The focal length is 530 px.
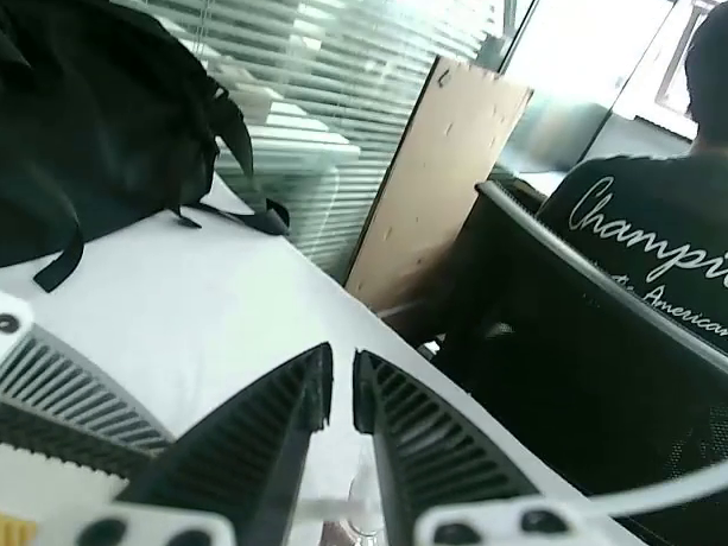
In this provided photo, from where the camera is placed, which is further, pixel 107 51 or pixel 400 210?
pixel 400 210

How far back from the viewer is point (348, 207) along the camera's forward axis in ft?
4.010

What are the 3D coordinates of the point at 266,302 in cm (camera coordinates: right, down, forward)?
(-10.6, 3.2, 58.6)

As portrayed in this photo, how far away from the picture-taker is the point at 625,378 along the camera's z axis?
20.32 inches

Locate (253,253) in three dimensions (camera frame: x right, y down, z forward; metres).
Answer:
(-0.136, -0.024, 0.662)

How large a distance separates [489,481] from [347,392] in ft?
1.397

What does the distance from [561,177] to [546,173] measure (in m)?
0.091

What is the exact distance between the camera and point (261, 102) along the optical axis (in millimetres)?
902

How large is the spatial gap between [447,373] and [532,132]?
1.137 metres

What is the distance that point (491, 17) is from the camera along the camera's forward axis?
1159 mm

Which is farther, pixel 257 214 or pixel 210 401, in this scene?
pixel 257 214

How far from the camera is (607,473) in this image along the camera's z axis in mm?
589

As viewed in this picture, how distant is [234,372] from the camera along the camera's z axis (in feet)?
1.571

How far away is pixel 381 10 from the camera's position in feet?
3.116

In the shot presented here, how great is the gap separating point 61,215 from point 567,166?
1.909 metres

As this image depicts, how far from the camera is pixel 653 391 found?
1.640 ft

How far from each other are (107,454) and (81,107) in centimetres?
49.0

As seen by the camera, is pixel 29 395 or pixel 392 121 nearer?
pixel 29 395

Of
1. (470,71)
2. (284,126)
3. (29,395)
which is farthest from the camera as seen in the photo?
(470,71)

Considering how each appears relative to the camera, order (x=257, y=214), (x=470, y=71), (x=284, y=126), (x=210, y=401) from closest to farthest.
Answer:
(x=210, y=401), (x=257, y=214), (x=284, y=126), (x=470, y=71)

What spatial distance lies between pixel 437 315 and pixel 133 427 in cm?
180.8

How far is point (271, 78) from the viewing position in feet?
2.895

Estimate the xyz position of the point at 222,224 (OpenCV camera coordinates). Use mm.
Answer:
(-182, -62, 693)
